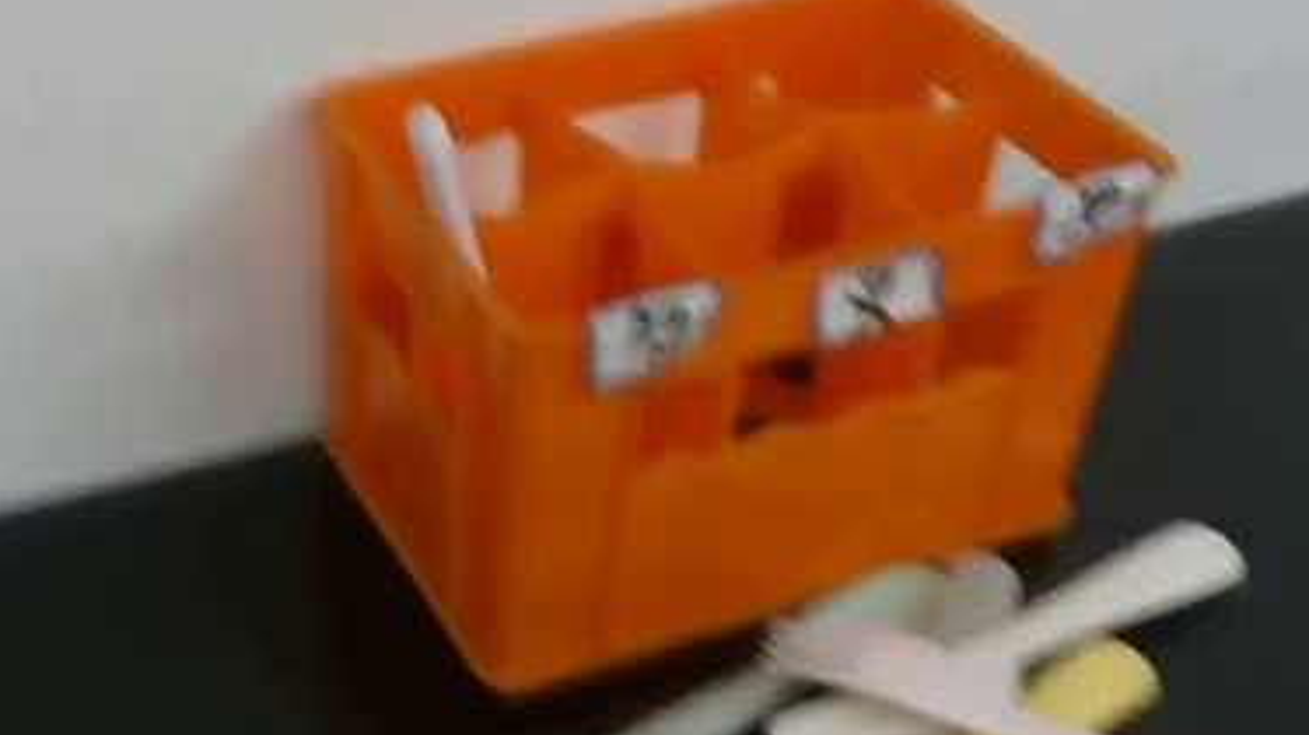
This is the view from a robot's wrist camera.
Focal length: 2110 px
Input: In this image, is the holder at <733, 334> narrower than 10 centimetres?
Output: no
